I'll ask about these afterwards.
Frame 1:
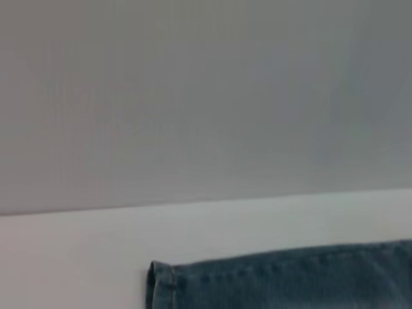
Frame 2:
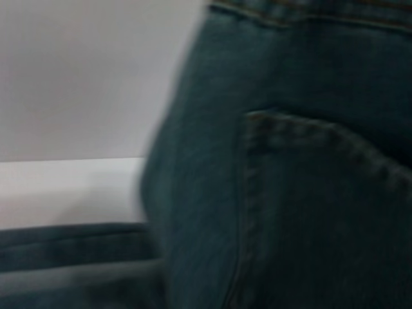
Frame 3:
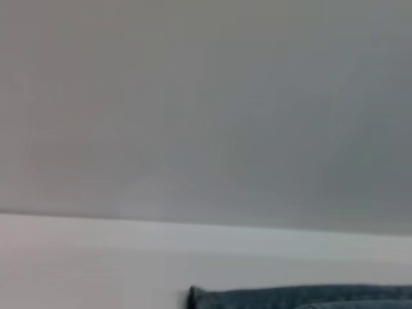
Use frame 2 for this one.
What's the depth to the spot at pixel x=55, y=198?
33 centimeters
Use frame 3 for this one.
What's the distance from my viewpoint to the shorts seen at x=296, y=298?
39 centimeters
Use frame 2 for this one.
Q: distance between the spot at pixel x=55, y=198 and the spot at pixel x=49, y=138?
5 centimeters
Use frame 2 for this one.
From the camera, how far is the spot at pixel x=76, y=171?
37 centimeters
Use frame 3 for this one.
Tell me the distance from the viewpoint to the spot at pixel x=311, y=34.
31 centimeters
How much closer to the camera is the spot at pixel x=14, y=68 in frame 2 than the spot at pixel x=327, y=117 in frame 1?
16 centimeters
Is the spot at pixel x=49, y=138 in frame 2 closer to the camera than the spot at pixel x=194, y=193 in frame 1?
yep
